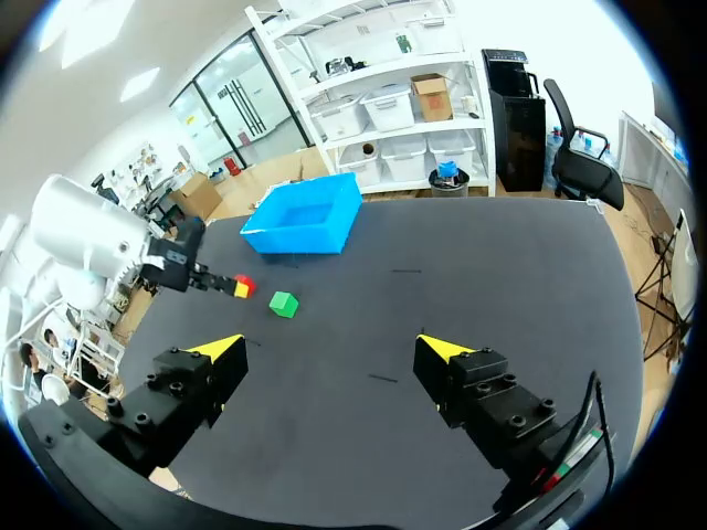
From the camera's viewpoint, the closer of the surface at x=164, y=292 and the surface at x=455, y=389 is the surface at x=455, y=389.
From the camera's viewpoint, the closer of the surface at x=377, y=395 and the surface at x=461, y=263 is the surface at x=377, y=395.
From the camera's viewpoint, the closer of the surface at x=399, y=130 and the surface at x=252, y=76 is the surface at x=399, y=130.
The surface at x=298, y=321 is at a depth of 34.8 cm.
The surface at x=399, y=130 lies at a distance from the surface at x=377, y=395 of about 135.7 cm.
